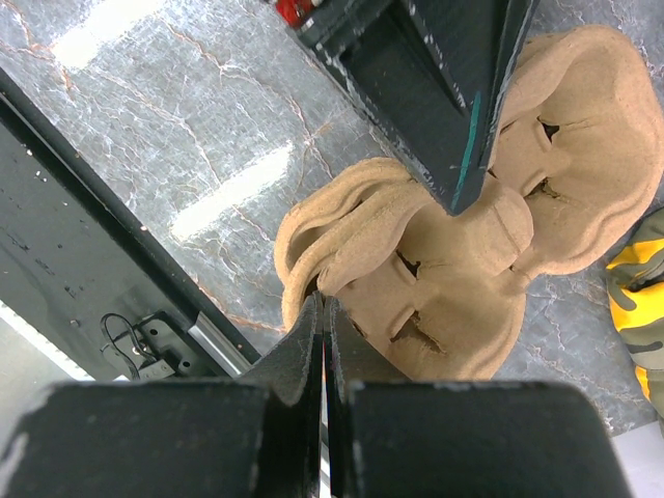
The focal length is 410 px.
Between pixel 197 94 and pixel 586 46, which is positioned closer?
pixel 586 46

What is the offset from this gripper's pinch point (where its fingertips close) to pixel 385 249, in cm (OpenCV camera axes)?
(2.4, -2.1, 1.4)

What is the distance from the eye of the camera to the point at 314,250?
17.7 centimetres

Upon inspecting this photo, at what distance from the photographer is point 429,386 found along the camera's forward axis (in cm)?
3.4

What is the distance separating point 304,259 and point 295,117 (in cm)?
12.9

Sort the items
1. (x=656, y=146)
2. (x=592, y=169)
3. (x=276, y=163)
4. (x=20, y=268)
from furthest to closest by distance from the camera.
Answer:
1. (x=20, y=268)
2. (x=276, y=163)
3. (x=592, y=169)
4. (x=656, y=146)

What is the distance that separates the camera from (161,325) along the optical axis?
331mm

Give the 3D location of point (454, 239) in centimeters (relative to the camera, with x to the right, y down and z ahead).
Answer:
(5.9, -0.5, 19.0)

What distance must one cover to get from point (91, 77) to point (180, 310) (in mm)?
180

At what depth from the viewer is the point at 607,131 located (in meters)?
0.182

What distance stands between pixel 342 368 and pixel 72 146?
0.279m

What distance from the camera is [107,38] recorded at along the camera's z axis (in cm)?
24.5

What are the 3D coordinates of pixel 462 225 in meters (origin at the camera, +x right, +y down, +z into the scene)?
(0.060, -0.011, 0.185)

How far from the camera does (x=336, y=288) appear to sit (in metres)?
0.157

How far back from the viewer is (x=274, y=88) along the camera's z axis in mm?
259

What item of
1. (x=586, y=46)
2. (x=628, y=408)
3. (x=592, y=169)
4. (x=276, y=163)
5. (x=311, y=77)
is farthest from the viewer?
(x=628, y=408)

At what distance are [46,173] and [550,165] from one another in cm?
32.2

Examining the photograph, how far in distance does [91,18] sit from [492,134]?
0.805 feet

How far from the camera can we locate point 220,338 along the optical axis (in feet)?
1.153

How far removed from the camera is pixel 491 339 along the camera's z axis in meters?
0.195

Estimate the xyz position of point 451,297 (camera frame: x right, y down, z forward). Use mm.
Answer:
(62, 24, 207)

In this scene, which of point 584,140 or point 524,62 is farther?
point 584,140

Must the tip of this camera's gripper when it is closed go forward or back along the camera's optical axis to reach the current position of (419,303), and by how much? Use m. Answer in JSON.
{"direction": "forward", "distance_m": 0.062}

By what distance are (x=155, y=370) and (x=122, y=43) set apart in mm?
255

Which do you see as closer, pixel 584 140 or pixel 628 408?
pixel 584 140

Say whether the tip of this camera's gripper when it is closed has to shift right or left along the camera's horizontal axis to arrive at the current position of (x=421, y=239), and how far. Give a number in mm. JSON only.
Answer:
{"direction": "right", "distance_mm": 47}

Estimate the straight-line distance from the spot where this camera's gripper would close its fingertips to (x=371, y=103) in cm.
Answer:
7.3
